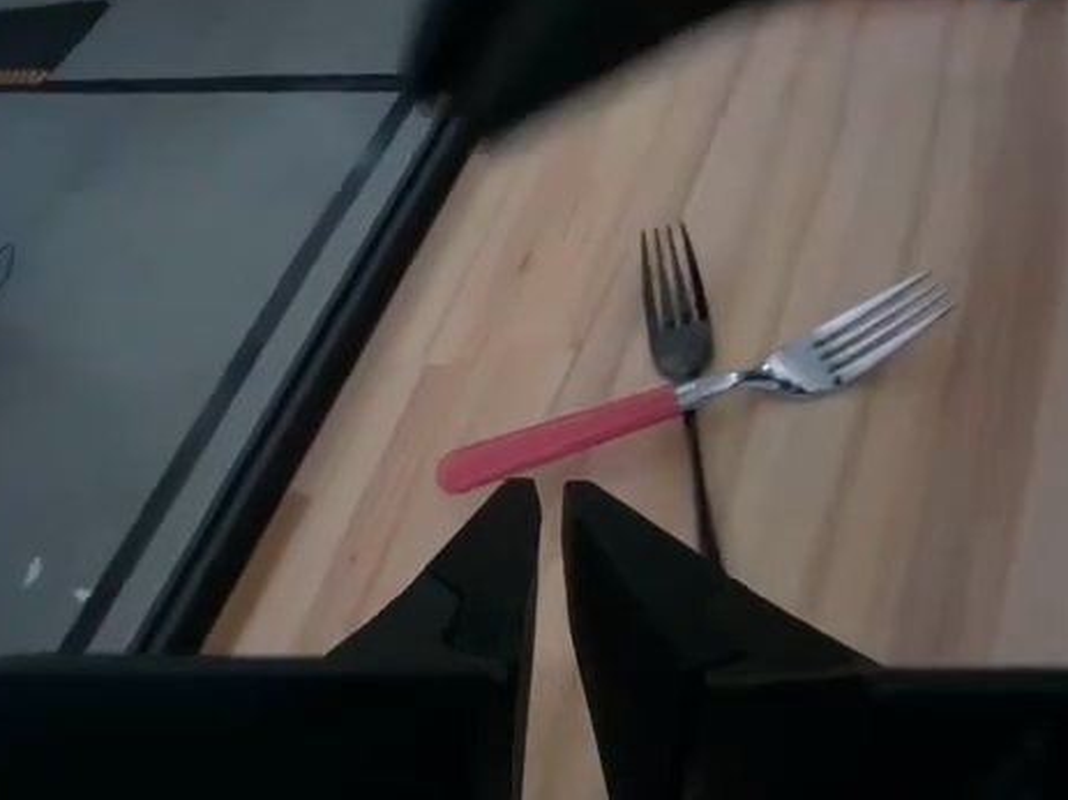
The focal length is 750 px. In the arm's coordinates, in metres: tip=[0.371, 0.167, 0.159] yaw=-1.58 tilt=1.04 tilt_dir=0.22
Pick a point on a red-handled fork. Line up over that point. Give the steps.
Red-handled fork: at (815, 365)
Going straight down, the gripper lands at: (714, 747)
Offset right in the picture ≈ 0.061 m
Offset up in the picture ≈ 0.127 m
Picture right, in the arm's axes = (cos(yaw), sin(yaw)) = (cos(-1.58), sin(-1.58)) = (-0.009, -1.000)
Picture up, in the arm's axes = (-sin(yaw), cos(yaw)) = (1.000, -0.009)
Move = offset right · picture right + offset up · picture up = 0.061 · (-0.009, -1.000) + 0.127 · (1.000, -0.009) = (0.126, -0.062) m
Target = tip + move = (0.371, 0.167) + (0.126, -0.062) = (0.497, 0.105) m
Length of the move = √(0.126² + (-0.062)²) = 0.140 m
Lined up to begin with (within 0.02 m)? 0.140 ≥ 0.02, so no
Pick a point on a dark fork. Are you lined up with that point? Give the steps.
Dark fork: at (677, 305)
Going straight down, the gripper lands at: (714, 747)
Offset right in the picture ≈ 0.015 m (measured parallel to the ground, though from here the point appears left of the landing spot)
Offset up in the picture ≈ 0.168 m
Picture right, in the arm's axes = (cos(yaw), sin(yaw)) = (cos(-1.58), sin(-1.58)) = (-0.009, -1.000)
Picture up, in the arm's axes = (-sin(yaw), cos(yaw)) = (1.000, -0.009)
Move = offset right · picture right + offset up · picture up = 0.015 · (-0.009, -1.000) + 0.168 · (1.000, -0.009) = (0.168, -0.017) m
Target = tip + move = (0.371, 0.167) + (0.168, -0.017) = (0.539, 0.150) m
Length of the move = √(0.168² + (-0.017)²) = 0.169 m
Lined up (within 0.02 m)? 0.169 ≥ 0.02, so no
